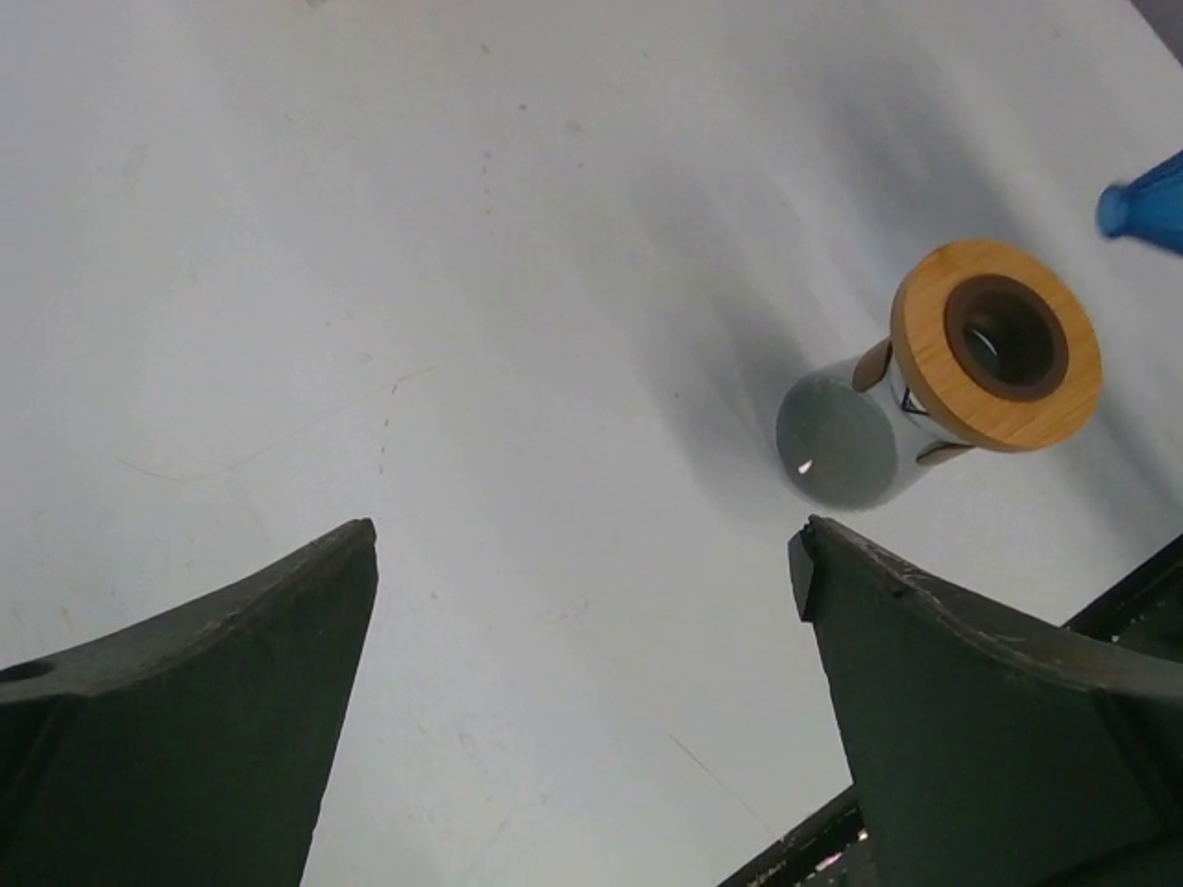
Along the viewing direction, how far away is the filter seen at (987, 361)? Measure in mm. Around 334 millimetres
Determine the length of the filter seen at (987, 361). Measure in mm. Around 169 millimetres
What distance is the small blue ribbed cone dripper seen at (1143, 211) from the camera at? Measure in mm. Around 382 millimetres
